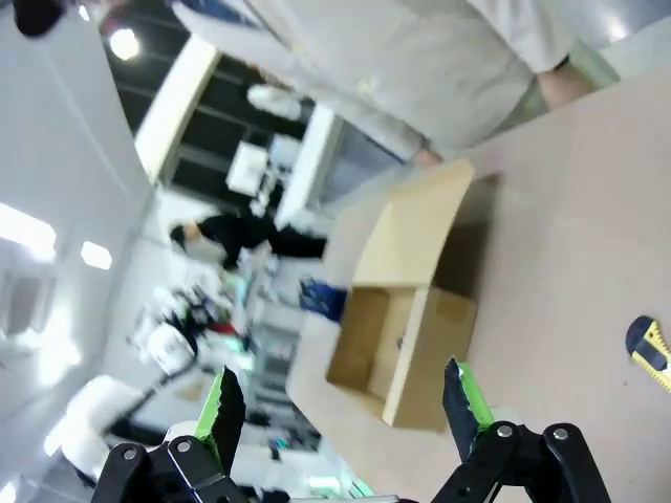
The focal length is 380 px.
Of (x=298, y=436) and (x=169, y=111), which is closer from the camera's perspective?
(x=298, y=436)

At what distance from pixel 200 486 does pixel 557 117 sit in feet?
1.764

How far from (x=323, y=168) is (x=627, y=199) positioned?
65.23 inches

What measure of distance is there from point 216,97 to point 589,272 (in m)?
6.790

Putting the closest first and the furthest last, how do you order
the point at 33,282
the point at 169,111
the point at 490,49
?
the point at 490,49 < the point at 33,282 < the point at 169,111

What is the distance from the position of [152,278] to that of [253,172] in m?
2.430

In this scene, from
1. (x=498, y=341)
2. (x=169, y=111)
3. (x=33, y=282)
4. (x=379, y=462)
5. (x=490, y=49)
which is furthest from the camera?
(x=169, y=111)

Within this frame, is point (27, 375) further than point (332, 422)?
Yes

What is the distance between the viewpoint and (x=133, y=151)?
4.131m

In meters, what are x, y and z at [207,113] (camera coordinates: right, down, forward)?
(-2.210, -2.530, 5.981)

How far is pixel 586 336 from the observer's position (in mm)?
312

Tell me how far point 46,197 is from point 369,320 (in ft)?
9.267

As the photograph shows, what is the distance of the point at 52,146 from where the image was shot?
212.6cm

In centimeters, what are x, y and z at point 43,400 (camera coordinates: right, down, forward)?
(-296.1, 142.2, 285.5)

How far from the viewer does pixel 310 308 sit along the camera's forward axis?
88.5 centimetres

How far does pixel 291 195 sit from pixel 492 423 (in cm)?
207.8

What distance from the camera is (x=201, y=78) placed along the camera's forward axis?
583.1 cm

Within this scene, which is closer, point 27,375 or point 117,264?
point 27,375

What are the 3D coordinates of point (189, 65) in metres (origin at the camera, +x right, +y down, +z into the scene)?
(-2.571, -3.432, 5.755)

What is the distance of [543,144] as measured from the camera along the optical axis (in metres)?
0.443

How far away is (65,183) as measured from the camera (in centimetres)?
255.0

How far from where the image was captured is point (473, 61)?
511 millimetres

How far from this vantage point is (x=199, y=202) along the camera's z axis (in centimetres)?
592.1
